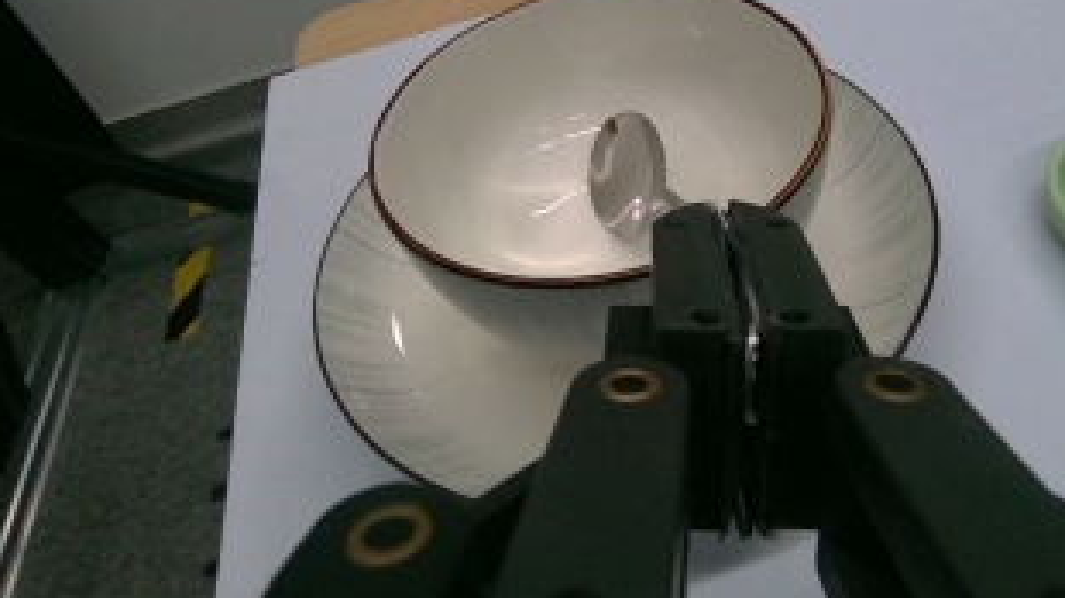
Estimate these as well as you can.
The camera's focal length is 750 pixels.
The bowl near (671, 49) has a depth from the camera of 21.7 centimeters.
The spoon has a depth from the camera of 20.8 centimeters.
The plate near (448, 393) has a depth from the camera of 20.5 centimeters.
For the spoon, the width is 2.2 centimeters.
